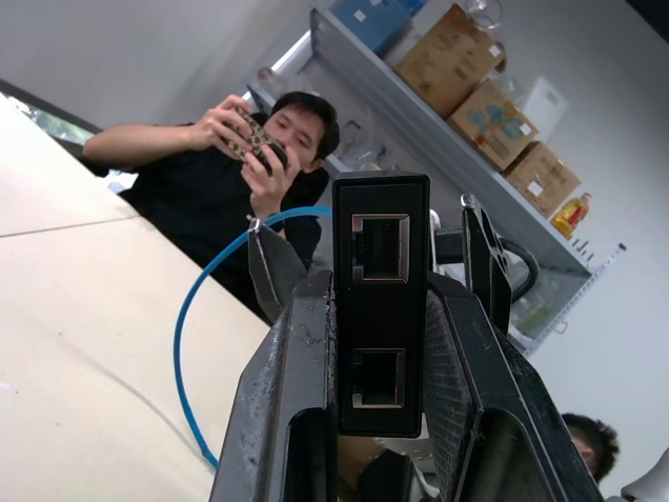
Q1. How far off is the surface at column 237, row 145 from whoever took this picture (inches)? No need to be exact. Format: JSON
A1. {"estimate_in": 28}

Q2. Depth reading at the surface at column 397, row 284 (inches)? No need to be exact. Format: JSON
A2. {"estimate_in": 4}

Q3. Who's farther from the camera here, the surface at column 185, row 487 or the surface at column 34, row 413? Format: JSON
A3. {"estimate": "surface at column 185, row 487"}

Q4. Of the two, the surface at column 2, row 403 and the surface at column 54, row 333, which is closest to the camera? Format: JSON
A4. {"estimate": "surface at column 2, row 403"}

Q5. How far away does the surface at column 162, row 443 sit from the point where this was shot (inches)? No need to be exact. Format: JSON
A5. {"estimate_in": 11}

